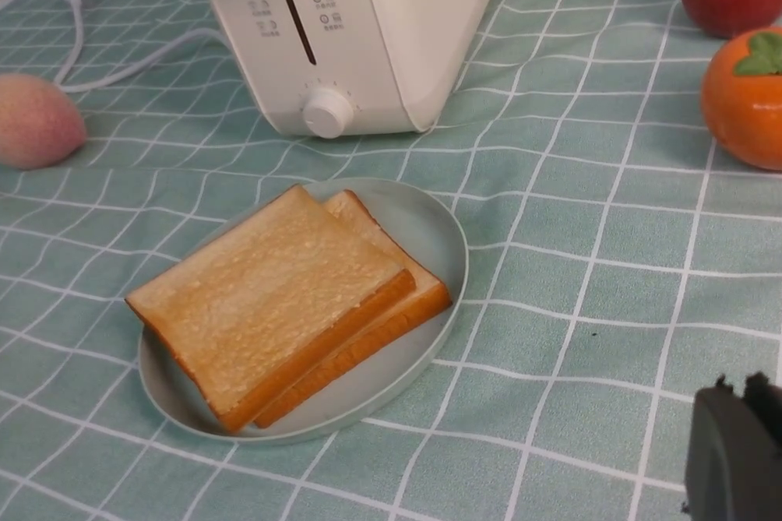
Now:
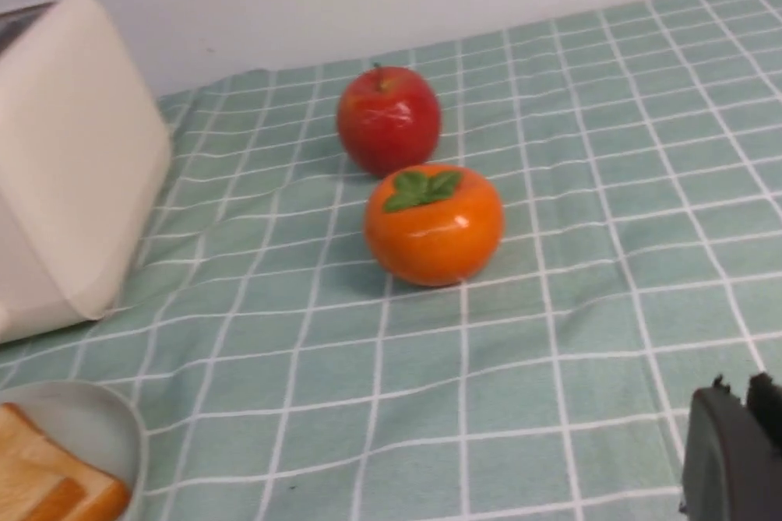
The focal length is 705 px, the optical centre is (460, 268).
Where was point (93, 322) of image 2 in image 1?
[417, 134]
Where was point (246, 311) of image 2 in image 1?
[559, 154]
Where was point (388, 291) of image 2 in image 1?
[709, 164]
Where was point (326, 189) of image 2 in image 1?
[649, 40]
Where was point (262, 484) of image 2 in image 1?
[565, 323]
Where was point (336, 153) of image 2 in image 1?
[664, 1]
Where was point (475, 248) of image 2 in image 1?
out of view
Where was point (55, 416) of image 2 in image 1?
[383, 212]
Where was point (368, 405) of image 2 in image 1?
[677, 277]
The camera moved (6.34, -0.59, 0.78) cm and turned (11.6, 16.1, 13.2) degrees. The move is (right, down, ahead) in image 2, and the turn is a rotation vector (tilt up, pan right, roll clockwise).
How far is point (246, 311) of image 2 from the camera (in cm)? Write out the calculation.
Same point in image 1: (559, 154)
Lens distortion: small
With the camera's turn undone = (559, 154) rotated by (-11.6, -16.1, -13.2) degrees = (349, 301)
Disparity in x = 349 − 246 = 103 px
Pixels from centre = 349 − 460 = -111 px
Depth = (focal length × move right − pixels from centre × move ahead) ÷ disparity = (705 × 6.34 − (-111) × 0.78) ÷ 103 = (4469.7 − (-86.58)) ÷ 103 = 4556.28 ÷ 103 = 44.2 cm
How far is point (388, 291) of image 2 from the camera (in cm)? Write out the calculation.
Same point in image 1: (709, 164)
Lens distortion: small
With the camera's turn undone = (709, 164) rotated by (-11.6, -16.1, -13.2) degrees = (488, 280)
Disparity in x = 488 − 388 = 100 px
Pixels from centre = 488 − 460 = 28 px
Depth = (focal length × move right − pixels from centre × move ahead) ÷ disparity = (705 × 6.34 − 28 × 0.78) ÷ 100 = (4469.7 − 21.84) ÷ 100 = 4447.86 ÷ 100 = 44.5 cm
